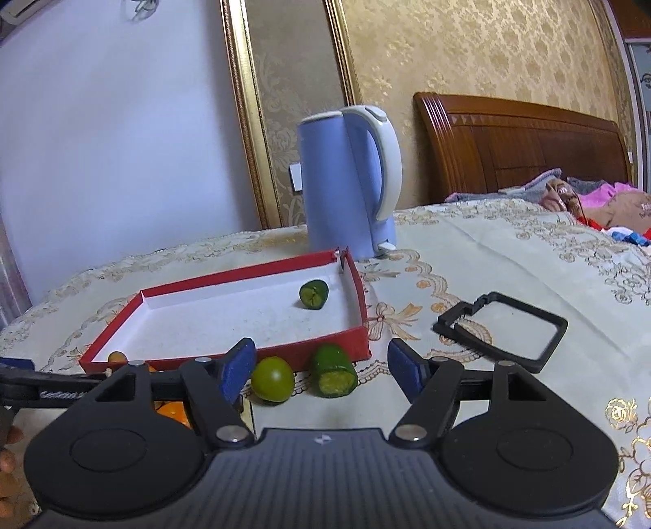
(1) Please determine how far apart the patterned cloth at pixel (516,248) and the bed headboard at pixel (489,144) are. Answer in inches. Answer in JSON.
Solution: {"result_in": 33.1}
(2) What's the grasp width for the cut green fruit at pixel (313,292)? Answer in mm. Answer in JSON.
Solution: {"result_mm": 33}
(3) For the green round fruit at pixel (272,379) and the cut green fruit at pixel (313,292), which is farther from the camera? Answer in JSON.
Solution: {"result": "cut green fruit"}
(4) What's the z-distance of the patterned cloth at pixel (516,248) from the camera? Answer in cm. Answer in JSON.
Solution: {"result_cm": 39.9}
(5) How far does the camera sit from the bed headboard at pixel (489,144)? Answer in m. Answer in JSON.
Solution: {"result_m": 0.996}
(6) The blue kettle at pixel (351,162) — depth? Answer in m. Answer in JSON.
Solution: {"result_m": 0.421}
